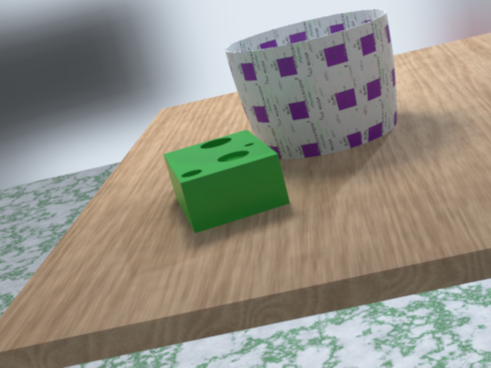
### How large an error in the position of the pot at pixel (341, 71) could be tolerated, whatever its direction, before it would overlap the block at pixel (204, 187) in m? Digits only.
0.043

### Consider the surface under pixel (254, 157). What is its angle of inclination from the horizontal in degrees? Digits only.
2

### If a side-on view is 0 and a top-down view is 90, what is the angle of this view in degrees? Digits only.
16

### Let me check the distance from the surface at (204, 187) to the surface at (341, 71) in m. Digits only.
0.284

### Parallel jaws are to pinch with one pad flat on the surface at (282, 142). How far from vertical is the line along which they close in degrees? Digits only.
81

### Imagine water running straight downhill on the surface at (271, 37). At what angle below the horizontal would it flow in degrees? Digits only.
89

